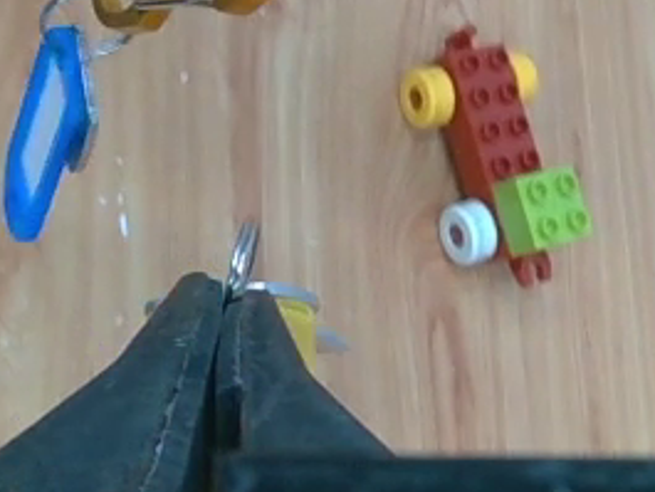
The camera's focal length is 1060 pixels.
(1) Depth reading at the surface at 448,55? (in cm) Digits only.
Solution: 47.8
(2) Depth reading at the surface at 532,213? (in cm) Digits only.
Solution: 45.7
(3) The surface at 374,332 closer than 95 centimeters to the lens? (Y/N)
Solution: Y
